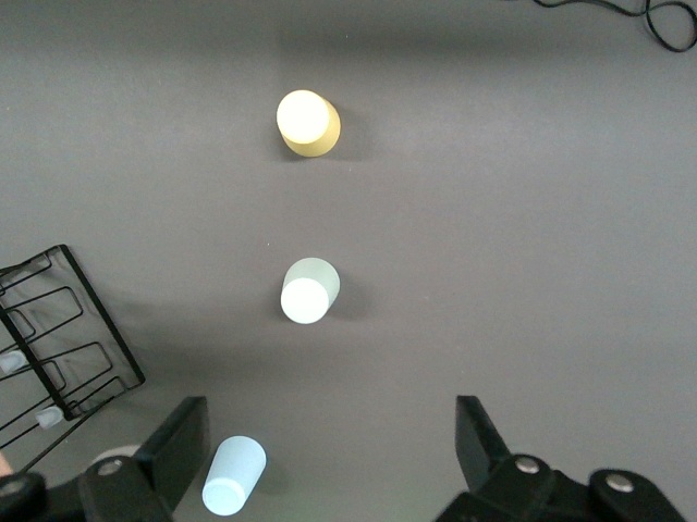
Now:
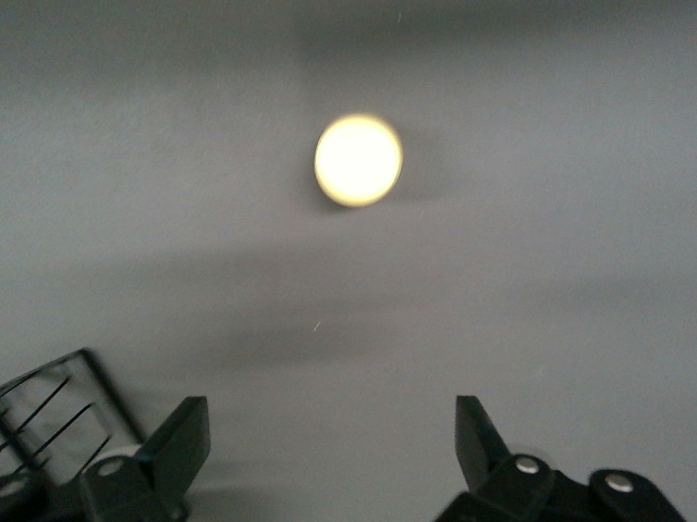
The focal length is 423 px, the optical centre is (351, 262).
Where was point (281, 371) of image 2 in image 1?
[240, 277]
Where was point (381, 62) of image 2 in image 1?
[332, 62]
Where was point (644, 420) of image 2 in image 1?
[504, 344]
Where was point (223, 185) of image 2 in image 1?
[216, 133]
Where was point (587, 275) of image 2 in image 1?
[465, 227]
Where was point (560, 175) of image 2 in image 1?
[447, 152]
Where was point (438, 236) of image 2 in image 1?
[361, 186]
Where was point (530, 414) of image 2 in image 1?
[421, 331]
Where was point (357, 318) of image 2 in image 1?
[300, 241]
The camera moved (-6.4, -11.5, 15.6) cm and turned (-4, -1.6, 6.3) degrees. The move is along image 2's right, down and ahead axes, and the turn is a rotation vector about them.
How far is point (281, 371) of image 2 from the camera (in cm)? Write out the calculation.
Match in image 1: (240, 277)
Lens distortion: small
Without the rotation = (240, 277) rotated by (4, 1.6, -6.3) degrees = (253, 259)
Parallax in y = 259 - 371 = -112 px
Pixels from centre = 259 - 262 = -3 px
Depth = (focal length * move down - pixels from centre * move ahead) / parallax = (423 * (-11.5) - (-3) * 15.6) / (-112) = (-4864.5 - (-46.8)) / (-112) = -4817.7 / (-112) = 43.0 cm
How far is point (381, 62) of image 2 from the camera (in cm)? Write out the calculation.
Match in image 1: (332, 62)
Lens distortion: small
Without the rotation = (332, 62) rotated by (4, 1.6, -6.3) degrees = (319, 28)
Parallax in x = 319 - 381 = -62 px
Pixels from centre = 319 - 351 = -32 px
Depth = (focal length * move right - pixels from centre * move ahead) / parallax = (423 * (-6.4) - (-32) * 15.6) / (-62) = (-2707.2 - (-499.2)) / (-62) = -2208 / (-62) = 35.6 cm
